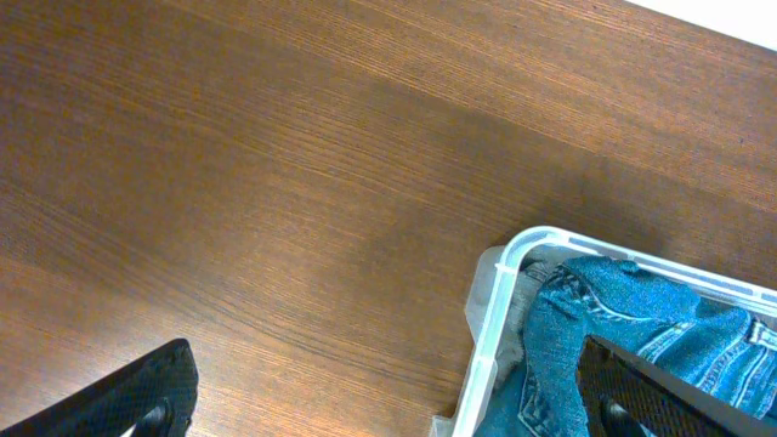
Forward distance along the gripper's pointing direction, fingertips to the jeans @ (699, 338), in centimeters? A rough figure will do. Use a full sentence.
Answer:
The gripper's remaining advance to be level with the jeans @ (699, 338) is 13 cm.
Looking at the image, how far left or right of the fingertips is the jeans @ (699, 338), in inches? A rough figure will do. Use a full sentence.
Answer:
Measured left/right from the fingertips, the jeans @ (699, 338) sits 8 in right.
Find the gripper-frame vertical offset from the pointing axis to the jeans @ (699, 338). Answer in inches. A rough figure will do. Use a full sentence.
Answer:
The TCP, moving up or down in the tool frame to center on the jeans @ (699, 338), needs to go 5 in down.
